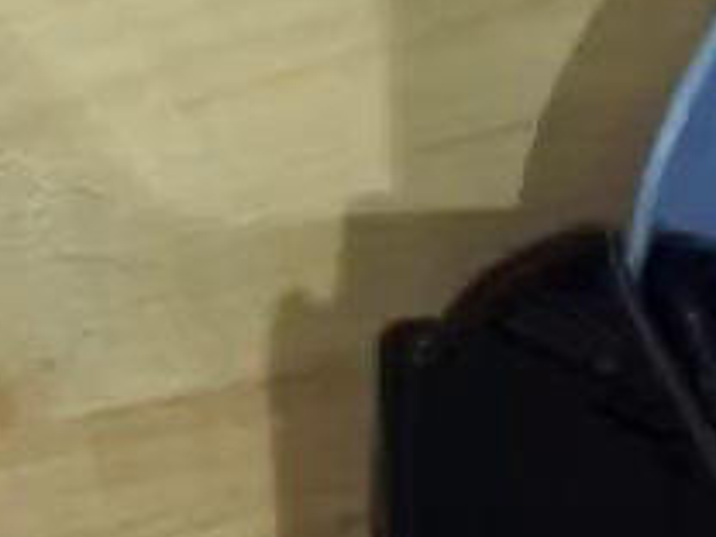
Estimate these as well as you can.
Pixel 180,473 is less than 12 inches from camera, true?
yes
Give the depth of pixel 387,32 relative to the camera. Report lengths in inches. Round it.
around 8 inches
Say whether pixel 253,514 sits closer to the lens than pixel 645,259 does.
no
Camera-to-pixel 263,225 range in inches? Round it.
around 8 inches
I want to know how far pixel 180,473 is from pixel 263,225. Report lengths in inches. Round it.
around 2 inches
What's the range from the camera to pixel 215,414 in inches? Round it.
around 9 inches
